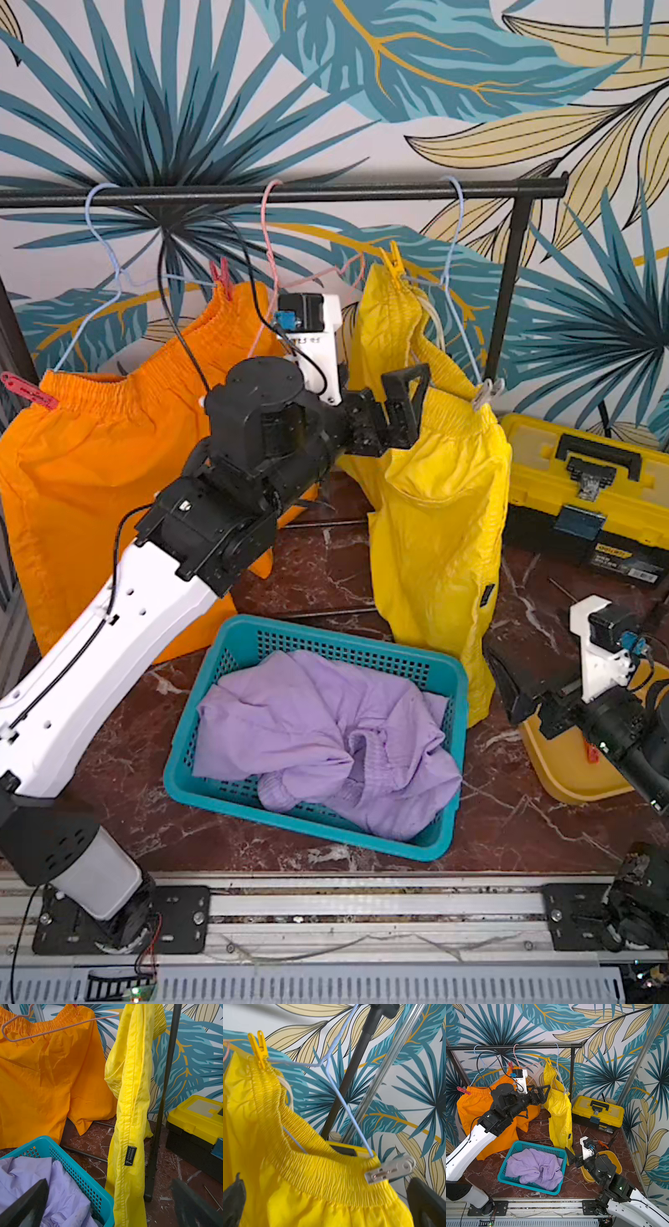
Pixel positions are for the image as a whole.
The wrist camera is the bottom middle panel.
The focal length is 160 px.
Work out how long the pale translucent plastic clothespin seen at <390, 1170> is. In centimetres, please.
5.8 cm.
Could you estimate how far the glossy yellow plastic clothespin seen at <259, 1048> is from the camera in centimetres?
26.0 cm.
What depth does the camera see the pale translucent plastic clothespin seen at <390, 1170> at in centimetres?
17.7 cm.
